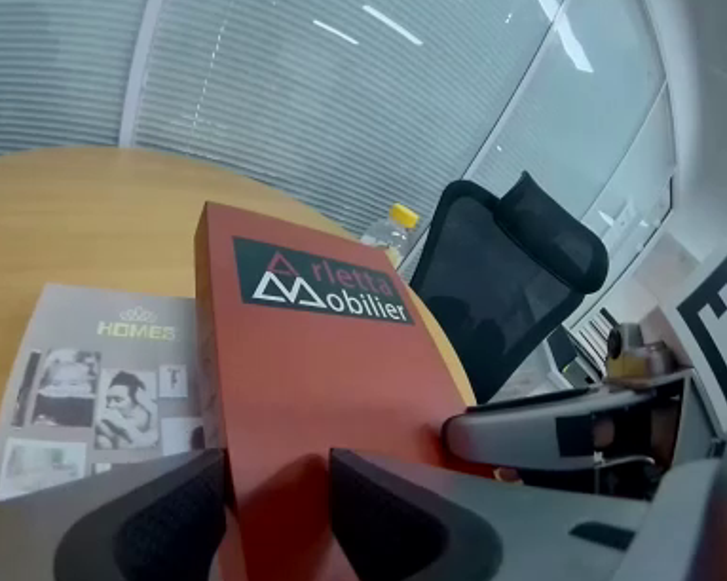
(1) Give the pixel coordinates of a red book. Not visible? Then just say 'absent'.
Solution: (310,395)
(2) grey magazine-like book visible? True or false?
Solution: true
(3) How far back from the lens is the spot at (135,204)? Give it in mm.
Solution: 370 mm
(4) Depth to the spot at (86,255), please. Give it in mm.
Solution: 239 mm
